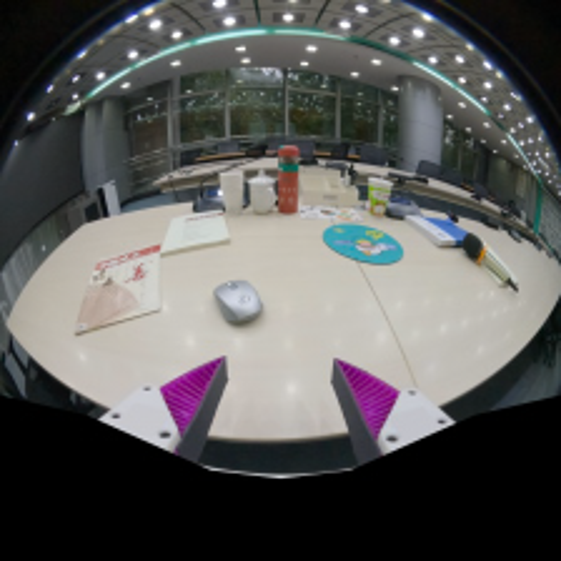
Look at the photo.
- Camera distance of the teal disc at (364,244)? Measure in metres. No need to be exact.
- 0.53 m
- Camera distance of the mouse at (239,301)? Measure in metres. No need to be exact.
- 0.32 m
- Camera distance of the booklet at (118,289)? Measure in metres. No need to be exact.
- 0.37 m
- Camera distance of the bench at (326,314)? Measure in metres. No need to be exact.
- 0.34 m
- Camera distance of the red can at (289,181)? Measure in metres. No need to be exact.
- 0.63 m
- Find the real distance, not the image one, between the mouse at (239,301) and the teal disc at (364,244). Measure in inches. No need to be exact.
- 14 in
